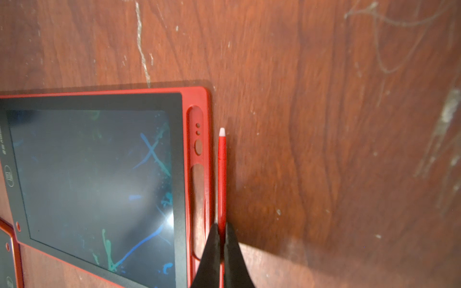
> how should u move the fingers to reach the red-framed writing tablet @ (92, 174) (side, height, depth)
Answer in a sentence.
The move that takes the tool tip to the red-framed writing tablet @ (92, 174), in its own frame, is 3.8 in left, 0.6 in up and 1.3 in forward.
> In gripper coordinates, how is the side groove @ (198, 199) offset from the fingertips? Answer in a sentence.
Your fingertips get to the side groove @ (198, 199) if you move the hand 0.6 in left, 0.6 in up and 0.4 in forward.
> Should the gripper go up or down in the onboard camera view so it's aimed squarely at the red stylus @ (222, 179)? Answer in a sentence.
Going by the hand-eye camera, the hand must shift toward the red stylus @ (222, 179) up.
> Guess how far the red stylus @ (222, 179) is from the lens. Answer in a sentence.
The red stylus @ (222, 179) has a depth from the camera of 3.3 in.
